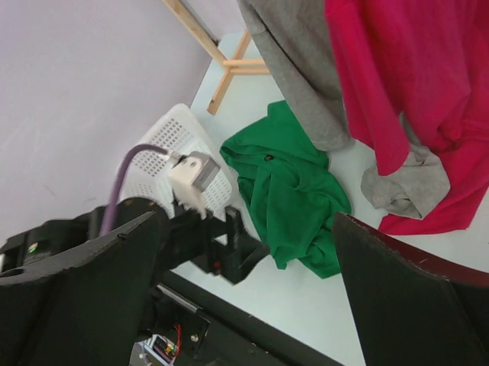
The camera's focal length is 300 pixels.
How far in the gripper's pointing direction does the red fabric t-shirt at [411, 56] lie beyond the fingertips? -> 19 centimetres
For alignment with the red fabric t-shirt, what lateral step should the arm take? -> Right by 16 centimetres
